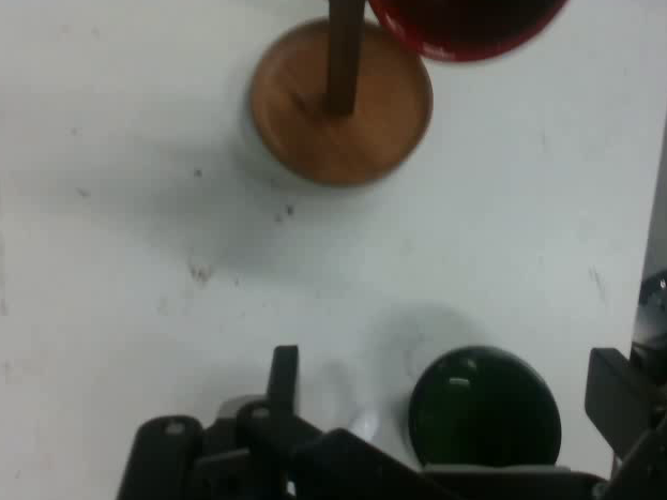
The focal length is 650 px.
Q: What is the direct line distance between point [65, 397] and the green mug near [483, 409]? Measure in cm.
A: 29.7 cm
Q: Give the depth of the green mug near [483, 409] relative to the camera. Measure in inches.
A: 17.9 in
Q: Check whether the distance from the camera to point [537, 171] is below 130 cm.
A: yes
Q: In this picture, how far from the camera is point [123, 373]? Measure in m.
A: 0.477 m
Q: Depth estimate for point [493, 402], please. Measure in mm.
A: 455 mm
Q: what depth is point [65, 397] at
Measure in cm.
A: 47.1 cm
